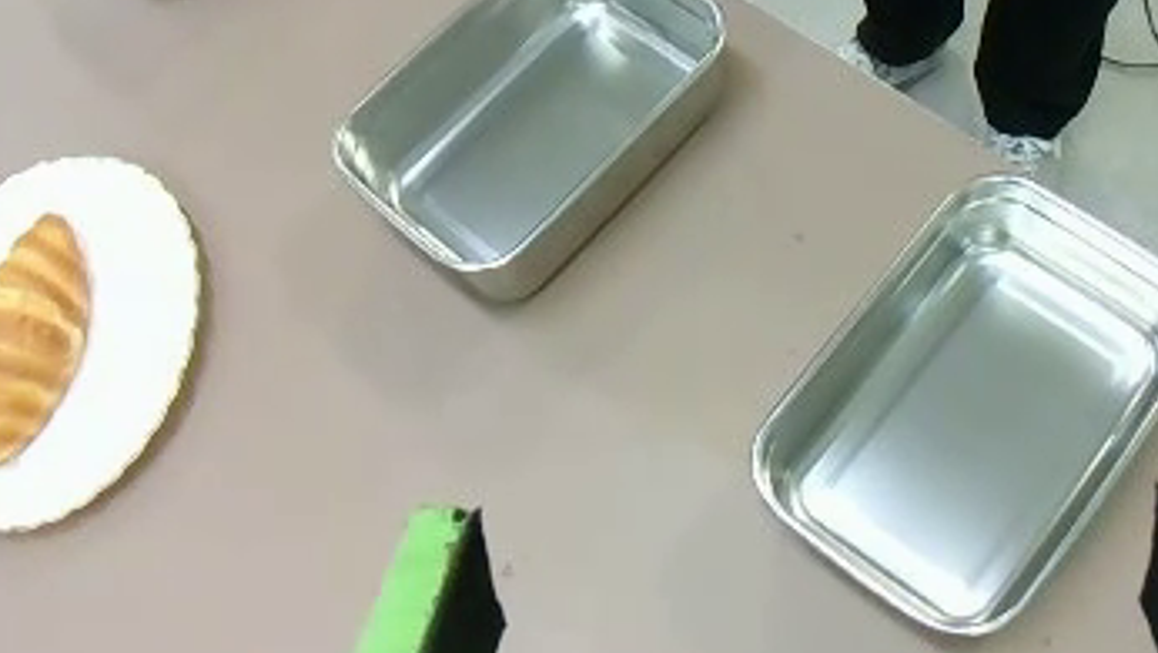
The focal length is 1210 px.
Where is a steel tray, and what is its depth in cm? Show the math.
Pixel: (968, 420)
Edges: (862, 309), (1105, 492)
Apparent size = sqrt((1105 - 862)^2 + (492 - 309)^2) = 304 px
Real size: about 13.3 cm
Distance = focal length * real size / apparent size = 1210 * 13.3 / 304 = 52.9 cm
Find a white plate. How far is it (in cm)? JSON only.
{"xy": [128, 219], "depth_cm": 61.8}
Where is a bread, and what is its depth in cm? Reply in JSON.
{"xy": [25, 333], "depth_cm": 55.4}
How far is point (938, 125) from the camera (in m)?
0.61
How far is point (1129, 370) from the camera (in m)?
0.54
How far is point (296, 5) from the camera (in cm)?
69.8
